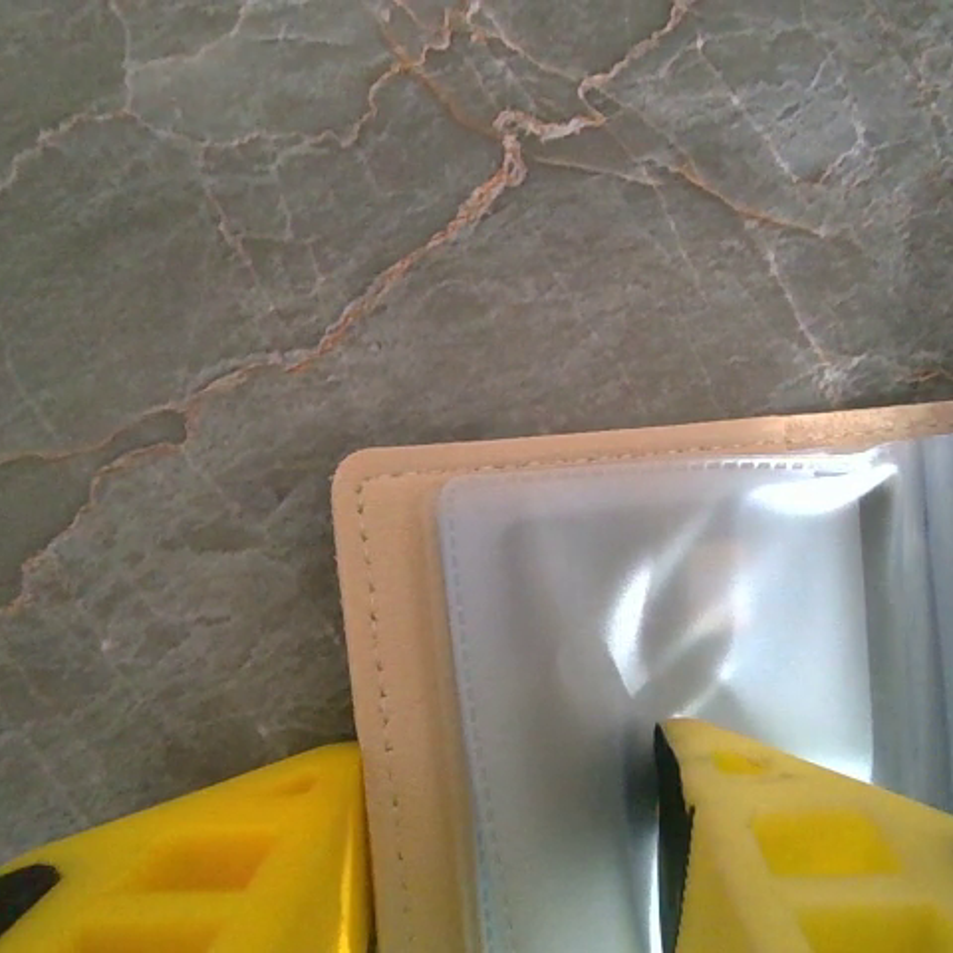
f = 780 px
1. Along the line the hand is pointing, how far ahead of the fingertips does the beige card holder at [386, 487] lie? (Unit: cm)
1.3 cm
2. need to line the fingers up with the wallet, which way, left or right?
right
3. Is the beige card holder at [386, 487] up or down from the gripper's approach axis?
up
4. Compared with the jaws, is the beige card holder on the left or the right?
left
